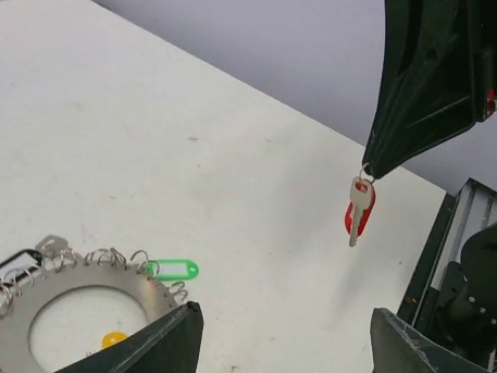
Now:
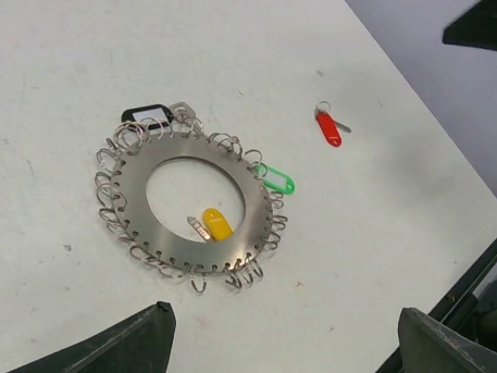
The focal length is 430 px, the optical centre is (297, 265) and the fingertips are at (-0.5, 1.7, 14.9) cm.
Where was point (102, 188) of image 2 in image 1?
out of view
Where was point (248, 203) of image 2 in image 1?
[148, 309]
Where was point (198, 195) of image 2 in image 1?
[93, 325]
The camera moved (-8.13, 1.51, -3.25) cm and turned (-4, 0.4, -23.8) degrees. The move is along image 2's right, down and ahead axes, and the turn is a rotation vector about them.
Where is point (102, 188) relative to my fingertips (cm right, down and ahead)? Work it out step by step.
In image 1: out of view, so can't triangulate
Depth by eye ≈ 32.6 cm
Right of the camera = (x - centre x) × depth / focal length = (102 - 297) × 32.6 / 430 = -14.8 cm
Down from the camera = (y - centre y) × depth / focal length = (188 - 265) × 32.6 / 430 = -5.8 cm
Offset = (right, down, depth) - fingertips = (-14.8, -5.8, 32.6) - (-0.5, 1.7, 14.9) = (-14.3, -7.5, 17.7) cm
Is that point where the fingertips would close? no
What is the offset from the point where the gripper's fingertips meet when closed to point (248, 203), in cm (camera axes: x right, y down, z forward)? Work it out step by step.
In image 1: (148, 309)
Lens distortion: small
Without the rotation = (148, 309) rotated by (4, -0.4, 23.8) degrees = (146, 215)
Disparity in x = 146 - 248 = -102 px
Pixels from centre = 146 - 297 = -151 px
Depth = (focal length × move right - pixels from centre × move ahead) / disparity = (430 × (-8.13) - (-151) × (-3.25)) / (-102) = (-3495.9 - 490.75) / (-102) = -3986.65 / (-102) = 39.1 cm
Right of the camera = (x - centre x) × depth / focal length = (248 - 297) × 39.1 / 430 = -4.5 cm
Down from the camera = (y - centre y) × depth / focal length = (203 - 265) × 39.1 / 430 = -5.6 cm
Offset = (right, down, depth) - fingertips = (-4.5, -5.6, 39.1) - (-0.5, 1.7, 14.9) = (-4.0, -7.3, 24.2) cm
Is that point where the fingertips would close? no
